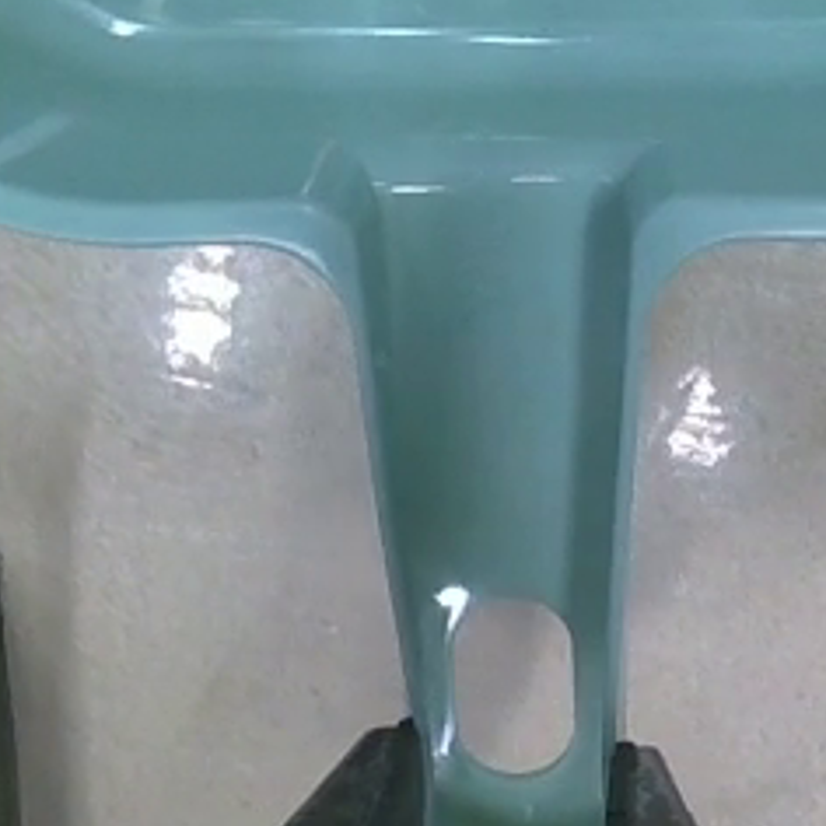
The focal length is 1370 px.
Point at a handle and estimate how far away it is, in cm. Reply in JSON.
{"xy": [502, 302], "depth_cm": 13.3}
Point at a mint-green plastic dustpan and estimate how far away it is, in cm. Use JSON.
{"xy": [491, 5], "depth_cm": 13.7}
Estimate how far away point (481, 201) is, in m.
0.128
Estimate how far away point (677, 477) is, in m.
0.171
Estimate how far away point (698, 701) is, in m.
0.192
